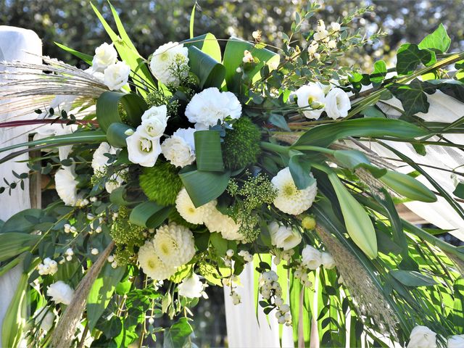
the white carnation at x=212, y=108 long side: 0.071 m
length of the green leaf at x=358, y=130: 0.166 m
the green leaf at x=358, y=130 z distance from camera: 1.112 m
